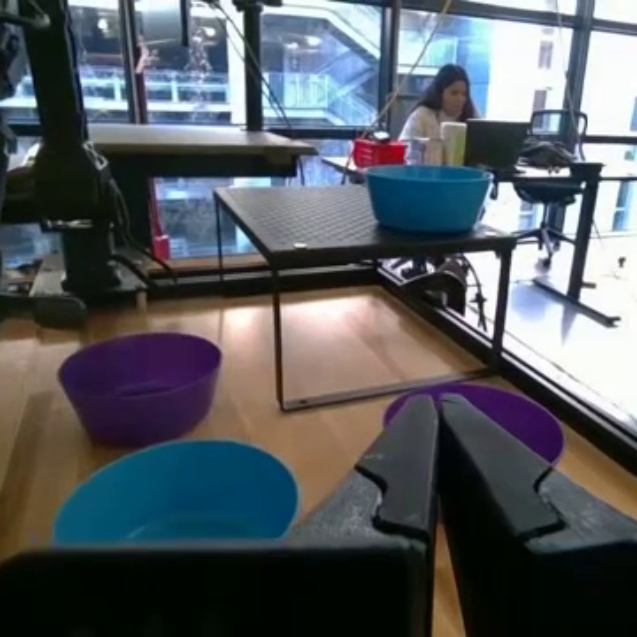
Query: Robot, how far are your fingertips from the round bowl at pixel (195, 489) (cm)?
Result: 27.7
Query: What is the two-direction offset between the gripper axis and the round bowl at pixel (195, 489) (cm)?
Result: 12.4 to the left and 15.8 down
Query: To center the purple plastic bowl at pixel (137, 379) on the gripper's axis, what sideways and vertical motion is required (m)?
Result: 0.225 to the left and 0.164 down
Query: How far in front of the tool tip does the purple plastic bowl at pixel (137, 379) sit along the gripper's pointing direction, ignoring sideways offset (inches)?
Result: 13.7
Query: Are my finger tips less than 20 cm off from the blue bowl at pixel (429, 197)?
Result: no
